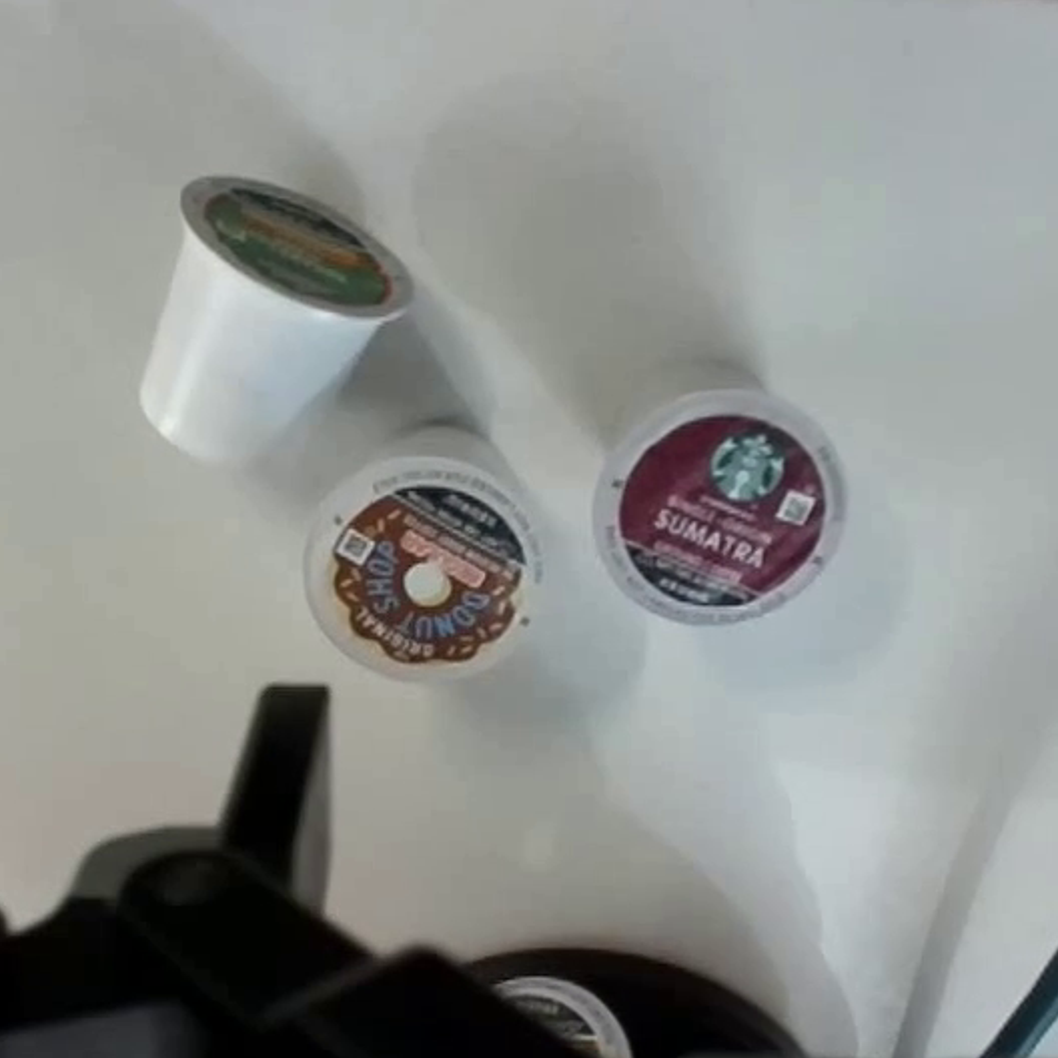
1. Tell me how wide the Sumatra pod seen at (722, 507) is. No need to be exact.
From the image, the width of the Sumatra pod seen at (722, 507) is estimated at 5cm.
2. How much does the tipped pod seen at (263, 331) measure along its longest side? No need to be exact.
A ruler laid along the tipped pod seen at (263, 331) would read about 6cm.
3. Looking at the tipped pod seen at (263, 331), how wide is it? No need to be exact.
Width-wise, the tipped pod seen at (263, 331) comes in at 4cm.
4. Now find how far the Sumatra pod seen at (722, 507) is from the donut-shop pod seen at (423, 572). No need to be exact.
The Euclidean distance from the donut-shop pod seen at (423, 572) to the Sumatra pod seen at (722, 507) measures 6cm.
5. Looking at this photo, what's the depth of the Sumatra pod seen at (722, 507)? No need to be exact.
The distance between the camera and the Sumatra pod seen at (722, 507) comes out to 29cm.
